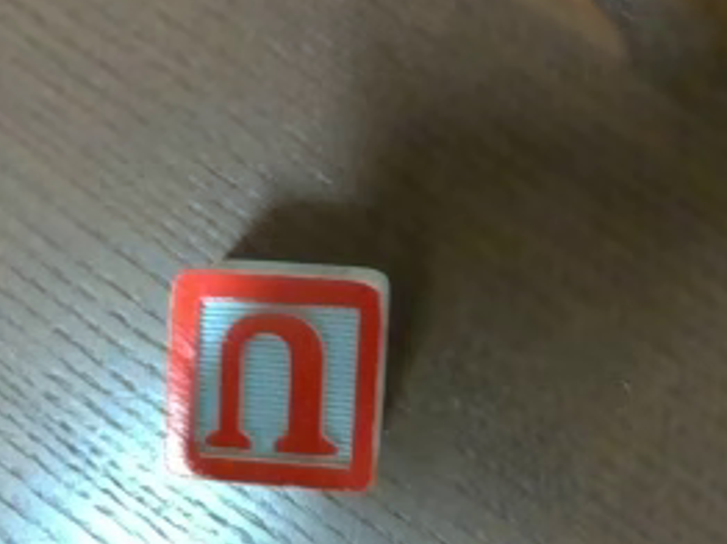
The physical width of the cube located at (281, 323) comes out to 0.030 meters.
